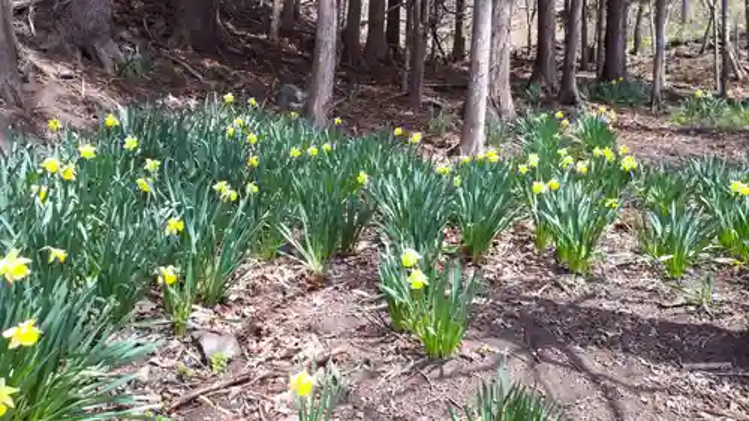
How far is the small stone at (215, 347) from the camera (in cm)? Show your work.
Endpoints: (197, 345), (238, 342)
Actual span ≈ 16.0 cm
Span in pixels = √((238 - 197)² + (345 - 342)²) = 41 px
Focal length ≈ 670 px
Depth = focal length × actual span / span in pixels = 670 × 16.0 / 41 = 261.5 cm
